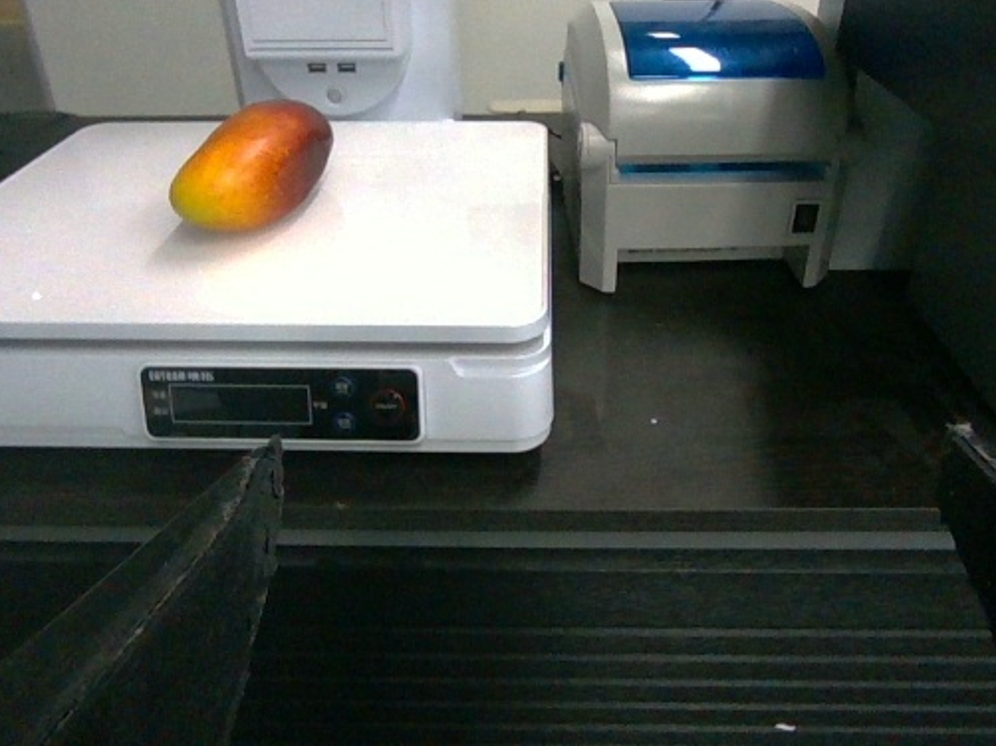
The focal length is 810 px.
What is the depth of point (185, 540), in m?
0.08
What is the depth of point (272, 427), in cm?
37.8
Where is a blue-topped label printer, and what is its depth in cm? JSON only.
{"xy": [703, 102], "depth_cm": 49.0}
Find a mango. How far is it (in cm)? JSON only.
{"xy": [258, 165], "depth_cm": 42.2}
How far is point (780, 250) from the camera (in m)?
0.57
